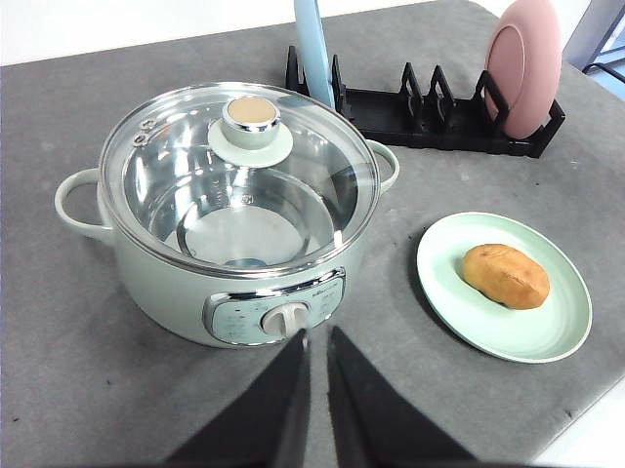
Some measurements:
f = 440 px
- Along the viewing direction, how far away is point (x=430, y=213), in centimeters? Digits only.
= 59.9
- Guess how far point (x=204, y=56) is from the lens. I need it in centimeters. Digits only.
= 76.2
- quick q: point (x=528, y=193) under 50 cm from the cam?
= No.
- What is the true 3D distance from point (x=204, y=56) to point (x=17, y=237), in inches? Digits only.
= 17.2
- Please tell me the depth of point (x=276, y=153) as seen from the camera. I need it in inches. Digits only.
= 14.4
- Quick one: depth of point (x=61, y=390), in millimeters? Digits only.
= 387
